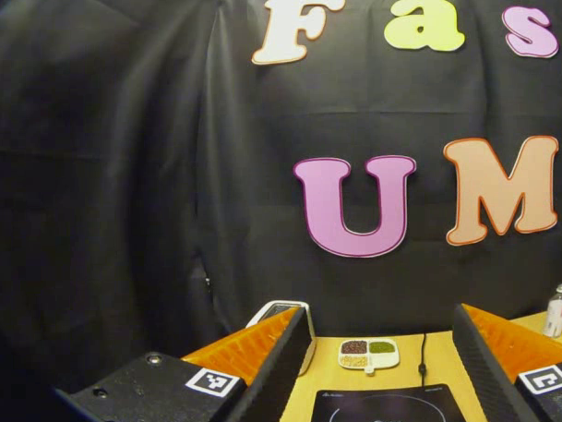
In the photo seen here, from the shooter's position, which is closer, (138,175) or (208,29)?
(138,175)

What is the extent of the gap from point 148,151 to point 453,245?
32.03 inches

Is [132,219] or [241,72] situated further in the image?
[241,72]

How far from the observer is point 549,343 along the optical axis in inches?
2.66

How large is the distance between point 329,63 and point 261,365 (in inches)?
31.02

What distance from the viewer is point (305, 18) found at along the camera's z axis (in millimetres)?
707

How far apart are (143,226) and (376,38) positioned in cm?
81.3

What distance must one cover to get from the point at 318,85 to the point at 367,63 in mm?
146

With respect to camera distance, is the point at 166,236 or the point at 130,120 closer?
the point at 130,120

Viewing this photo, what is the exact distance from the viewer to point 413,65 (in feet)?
1.977

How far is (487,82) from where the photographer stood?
0.538 metres

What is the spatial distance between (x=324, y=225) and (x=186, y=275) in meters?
0.438

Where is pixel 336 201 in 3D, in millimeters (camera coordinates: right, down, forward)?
(138, -26, 730)

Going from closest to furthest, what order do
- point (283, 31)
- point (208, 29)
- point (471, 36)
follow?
point (471, 36) → point (283, 31) → point (208, 29)

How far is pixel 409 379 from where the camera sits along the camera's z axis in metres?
0.536

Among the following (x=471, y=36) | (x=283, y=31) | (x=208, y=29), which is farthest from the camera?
(x=208, y=29)

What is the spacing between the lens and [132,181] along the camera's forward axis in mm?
643

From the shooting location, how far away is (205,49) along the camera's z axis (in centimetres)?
83.2

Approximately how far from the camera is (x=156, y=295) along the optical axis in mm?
702

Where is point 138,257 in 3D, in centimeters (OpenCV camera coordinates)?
(-35.9, 13.4, 66.3)

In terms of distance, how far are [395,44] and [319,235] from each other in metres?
0.609

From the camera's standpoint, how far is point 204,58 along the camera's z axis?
83.8 centimetres

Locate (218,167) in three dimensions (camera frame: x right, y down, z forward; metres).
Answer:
(-0.188, -0.135, 0.844)
